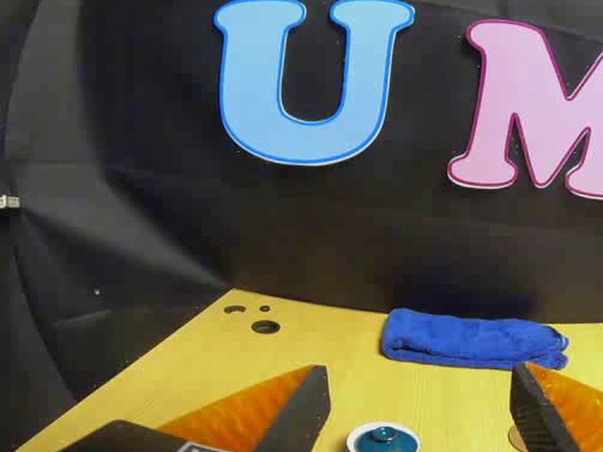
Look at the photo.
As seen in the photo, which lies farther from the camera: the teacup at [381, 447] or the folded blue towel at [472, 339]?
the folded blue towel
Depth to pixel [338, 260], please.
around 74.6 cm
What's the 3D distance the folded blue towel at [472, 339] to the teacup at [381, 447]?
around 39.5 cm
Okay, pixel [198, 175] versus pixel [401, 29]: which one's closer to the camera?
pixel [401, 29]
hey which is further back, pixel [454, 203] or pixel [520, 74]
pixel [454, 203]
